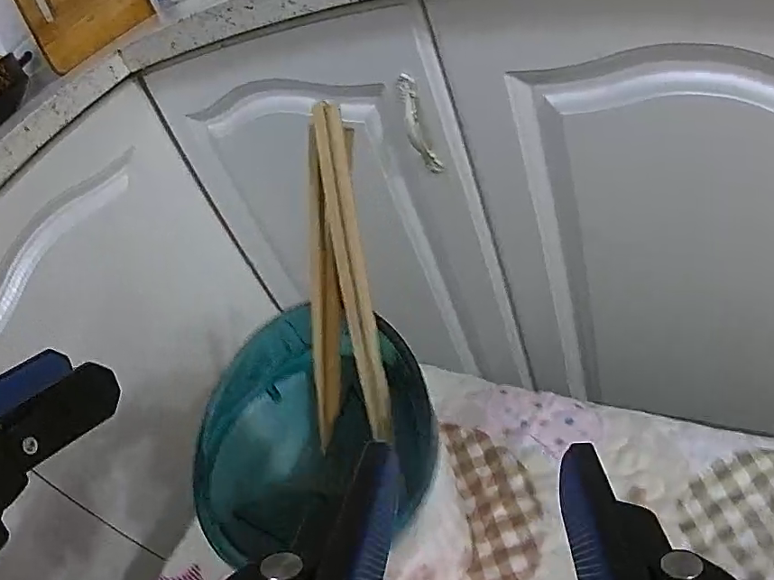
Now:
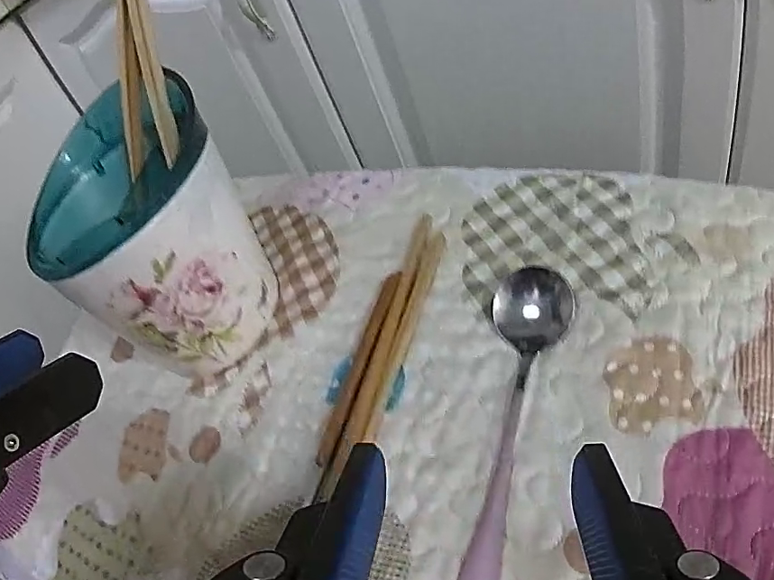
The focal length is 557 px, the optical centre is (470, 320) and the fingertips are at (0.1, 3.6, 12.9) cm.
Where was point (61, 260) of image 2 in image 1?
[238, 514]
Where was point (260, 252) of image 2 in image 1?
[449, 481]
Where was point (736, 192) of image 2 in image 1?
out of view
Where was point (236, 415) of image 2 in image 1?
out of view
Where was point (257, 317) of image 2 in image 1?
[449, 569]
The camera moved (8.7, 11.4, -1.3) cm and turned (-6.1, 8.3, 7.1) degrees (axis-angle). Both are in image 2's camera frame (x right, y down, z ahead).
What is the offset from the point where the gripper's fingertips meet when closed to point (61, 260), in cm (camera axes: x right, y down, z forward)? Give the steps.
In image 1: (238, 514)
Lens distortion: too large to triangulate
Depth ≈ 23.5 cm
Right of the camera ≈ -21.6 cm
Down from the camera ≈ -3.2 cm
Offset = (right, down, depth) − fingertips = (-21.6, -3.2, 23.5) − (0.1, 3.6, 12.9) = (-21.7, -6.8, 10.6) cm
Would closing now pinch that exact spot? no
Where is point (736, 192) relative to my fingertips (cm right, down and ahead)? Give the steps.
In image 1: out of view, so can't triangulate
Depth ≈ 28.9 cm
Right of the camera ≈ 15.4 cm
Down from the camera ≈ -7.4 cm
Offset = (right, down, depth) − fingertips = (15.4, -7.4, 28.9) − (0.1, 3.6, 12.9) = (15.3, -11.0, 16.0) cm
Would closing now pinch that exact spot? no
